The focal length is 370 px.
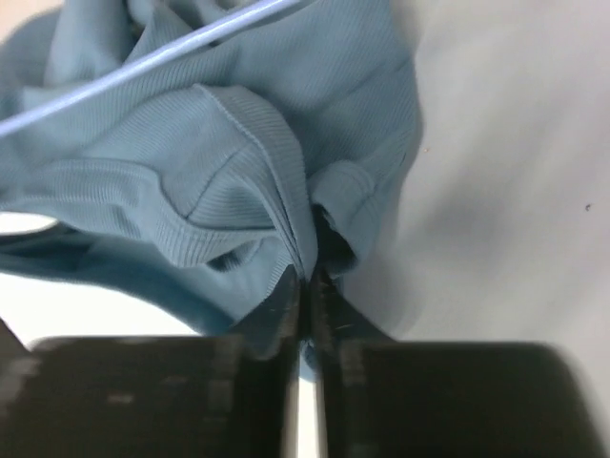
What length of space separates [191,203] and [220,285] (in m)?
0.07

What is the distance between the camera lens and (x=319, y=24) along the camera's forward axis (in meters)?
0.14

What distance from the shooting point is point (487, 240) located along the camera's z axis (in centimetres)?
14.2

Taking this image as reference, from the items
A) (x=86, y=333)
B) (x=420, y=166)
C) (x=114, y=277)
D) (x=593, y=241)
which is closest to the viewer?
(x=593, y=241)

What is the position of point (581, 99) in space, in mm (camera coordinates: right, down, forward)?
(92, -45, 125)

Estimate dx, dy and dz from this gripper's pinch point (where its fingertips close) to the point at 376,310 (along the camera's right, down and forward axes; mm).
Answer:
(31, 18, 16)

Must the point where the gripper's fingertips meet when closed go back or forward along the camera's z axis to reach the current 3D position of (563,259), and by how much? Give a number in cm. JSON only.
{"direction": "back", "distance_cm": 1.8}

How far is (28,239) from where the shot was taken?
0.22m

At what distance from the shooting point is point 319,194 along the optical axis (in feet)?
0.45

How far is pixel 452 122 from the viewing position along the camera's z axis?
0.475ft

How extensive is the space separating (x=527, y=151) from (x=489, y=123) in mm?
17

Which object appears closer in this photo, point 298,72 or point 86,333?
point 298,72

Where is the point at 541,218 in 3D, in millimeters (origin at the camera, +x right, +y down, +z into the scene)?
(84, -5, 133)

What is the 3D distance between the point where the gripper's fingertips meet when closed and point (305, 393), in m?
0.07

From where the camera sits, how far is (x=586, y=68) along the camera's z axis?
0.12 meters

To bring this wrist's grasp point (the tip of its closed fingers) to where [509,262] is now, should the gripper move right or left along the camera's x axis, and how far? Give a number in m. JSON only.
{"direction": "right", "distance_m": 0.077}

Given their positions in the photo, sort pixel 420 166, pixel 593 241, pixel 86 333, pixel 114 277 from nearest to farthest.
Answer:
1. pixel 593 241
2. pixel 420 166
3. pixel 114 277
4. pixel 86 333

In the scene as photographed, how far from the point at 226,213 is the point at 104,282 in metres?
0.12

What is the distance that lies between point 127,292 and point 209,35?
139 mm

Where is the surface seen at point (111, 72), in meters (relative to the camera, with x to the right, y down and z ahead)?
(-0.082, -0.066, 0.153)

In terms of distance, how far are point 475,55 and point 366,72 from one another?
41 mm

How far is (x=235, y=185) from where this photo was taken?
125 mm

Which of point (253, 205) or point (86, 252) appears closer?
point (253, 205)

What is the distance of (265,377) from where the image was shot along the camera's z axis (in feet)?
0.14

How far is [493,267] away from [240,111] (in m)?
0.11

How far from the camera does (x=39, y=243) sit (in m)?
0.22

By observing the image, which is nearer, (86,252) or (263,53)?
(263,53)
